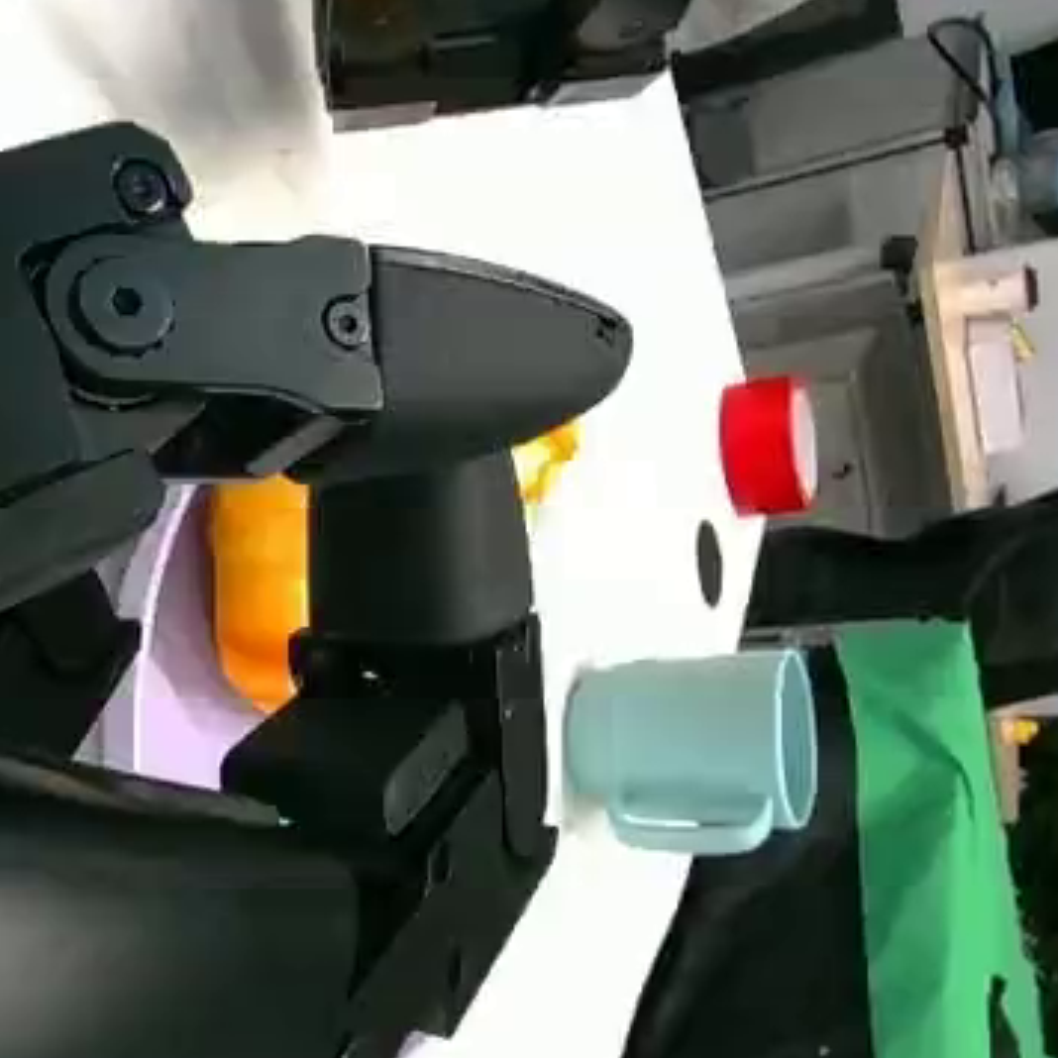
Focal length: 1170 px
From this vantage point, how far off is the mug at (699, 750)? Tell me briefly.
48.0 cm or so.
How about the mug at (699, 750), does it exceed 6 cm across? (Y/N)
Y
